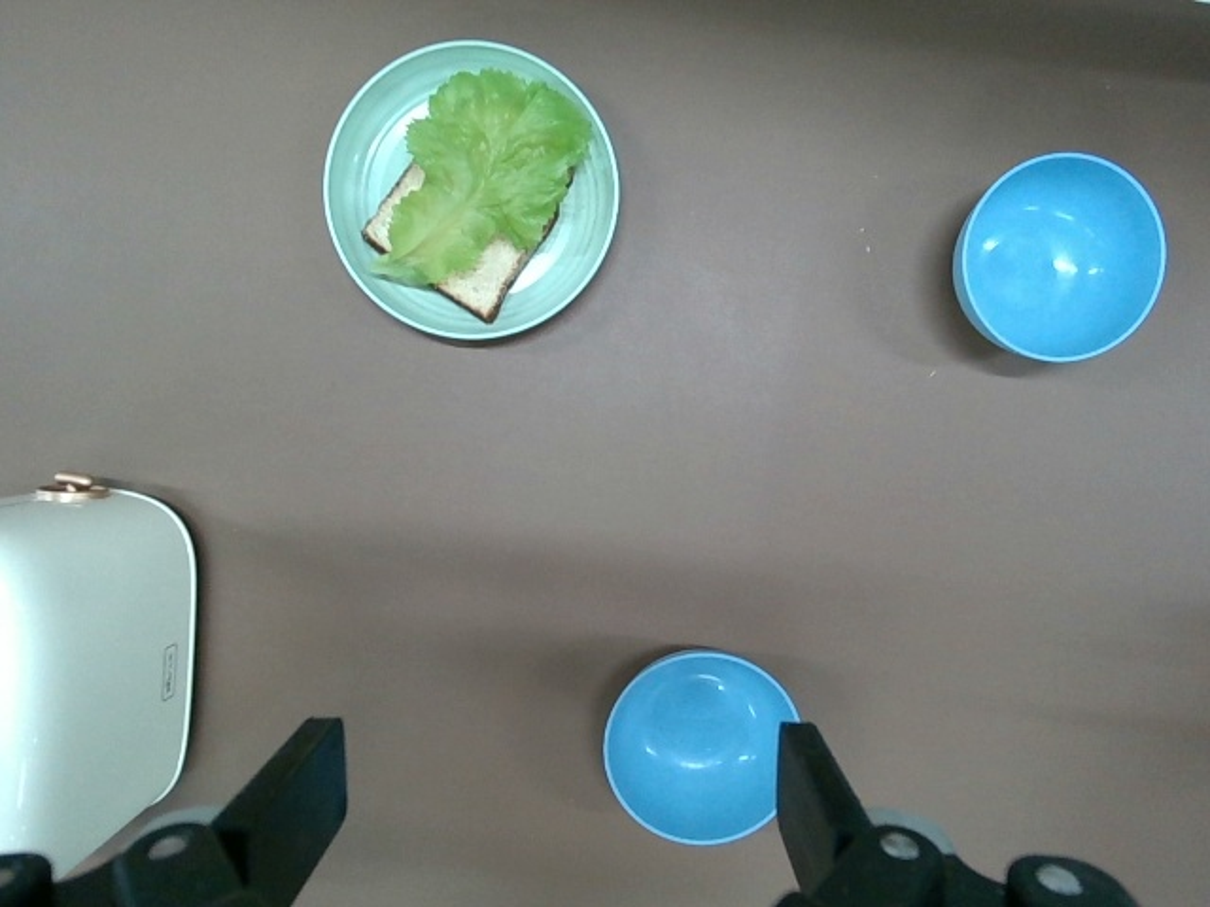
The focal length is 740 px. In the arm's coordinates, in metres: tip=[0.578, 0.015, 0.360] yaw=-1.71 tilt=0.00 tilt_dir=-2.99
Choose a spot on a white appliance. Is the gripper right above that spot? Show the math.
White appliance: at (86, 662)
Going straight down, the gripper lands at: (597, 502)
Gap right in the picture ≈ -0.286 m
Gap up in the picture ≈ -0.065 m
Picture right, in the arm's axes = (cos(yaw), sin(yaw)) = (cos(-1.71), sin(-1.71)) = (-0.139, -0.990)
Picture up, in the arm's axes = (-sin(yaw), cos(yaw)) = (0.990, -0.139)
Move = gap right × picture right + gap up × picture up = -0.286 × (-0.139, -0.990) + (-0.065) × (0.990, -0.139) = (-0.025, 0.292) m
Goal = tip + move = (0.578, 0.015) + (-0.025, 0.292) = (0.553, 0.307) m
Length of the move = √((-0.025)² + 0.292²) = 0.293 m
Lined up (within 0.02 m)? 0.293 ≥ 0.02, so no
